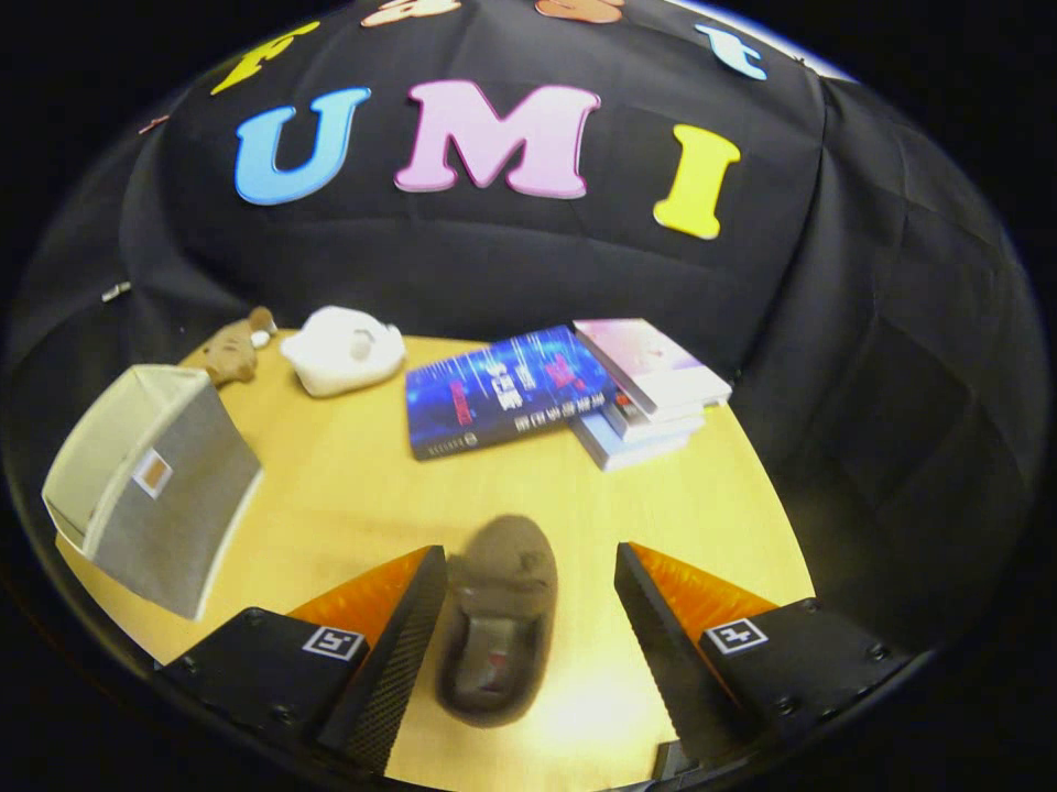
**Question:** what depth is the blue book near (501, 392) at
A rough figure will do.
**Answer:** 0.46 metres.

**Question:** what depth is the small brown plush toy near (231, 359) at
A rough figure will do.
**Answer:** 0.48 metres.

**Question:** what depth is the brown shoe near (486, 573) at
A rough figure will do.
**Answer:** 0.25 metres.

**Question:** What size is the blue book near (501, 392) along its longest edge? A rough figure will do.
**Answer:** 0.27 metres.

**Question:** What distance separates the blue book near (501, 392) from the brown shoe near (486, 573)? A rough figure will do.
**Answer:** 0.27 metres.

